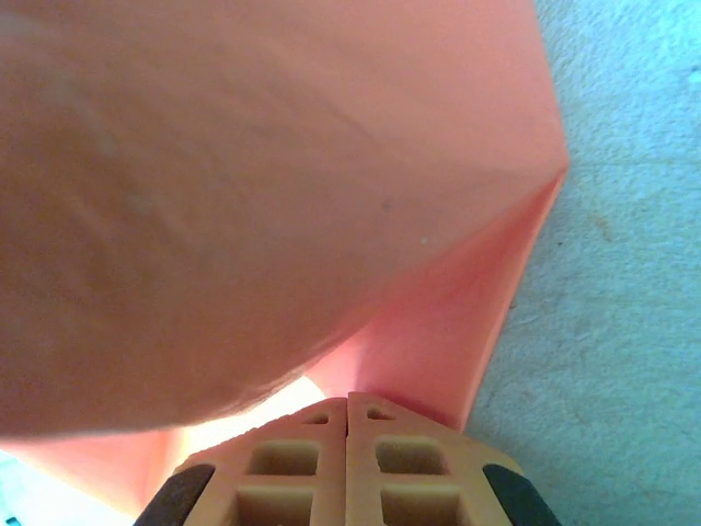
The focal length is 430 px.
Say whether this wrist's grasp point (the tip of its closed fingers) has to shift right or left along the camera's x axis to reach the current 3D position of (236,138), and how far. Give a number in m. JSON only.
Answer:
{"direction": "left", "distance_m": 0.023}

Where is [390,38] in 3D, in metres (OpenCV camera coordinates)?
(0.007, -0.039, 0.075)

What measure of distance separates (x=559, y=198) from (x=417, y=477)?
1.79 inches

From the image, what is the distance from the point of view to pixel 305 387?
0.361 ft

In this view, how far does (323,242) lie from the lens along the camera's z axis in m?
0.086

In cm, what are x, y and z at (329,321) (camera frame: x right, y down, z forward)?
(-0.4, 1.3, 9.1)

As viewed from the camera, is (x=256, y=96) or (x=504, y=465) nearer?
(x=504, y=465)

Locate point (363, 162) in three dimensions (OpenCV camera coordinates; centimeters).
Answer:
(0.3, -1.8, 8.0)

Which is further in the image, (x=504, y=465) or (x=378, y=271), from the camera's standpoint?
(x=378, y=271)

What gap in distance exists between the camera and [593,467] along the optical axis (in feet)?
0.217

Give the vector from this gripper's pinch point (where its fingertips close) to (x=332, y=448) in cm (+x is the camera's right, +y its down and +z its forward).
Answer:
(-0.3, -0.3, -2.4)

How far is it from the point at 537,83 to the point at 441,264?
1.28 inches

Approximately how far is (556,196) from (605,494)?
46mm

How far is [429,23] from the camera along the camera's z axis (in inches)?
2.84

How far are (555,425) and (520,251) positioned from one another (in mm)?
29

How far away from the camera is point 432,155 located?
76 millimetres

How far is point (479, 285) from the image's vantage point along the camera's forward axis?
0.074 metres

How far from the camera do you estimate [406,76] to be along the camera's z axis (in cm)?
7.6

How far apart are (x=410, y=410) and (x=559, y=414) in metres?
0.028

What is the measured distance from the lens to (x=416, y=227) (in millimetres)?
79

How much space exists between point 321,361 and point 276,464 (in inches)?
1.27

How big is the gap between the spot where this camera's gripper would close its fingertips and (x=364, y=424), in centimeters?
1.8

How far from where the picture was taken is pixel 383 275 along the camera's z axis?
0.084 metres
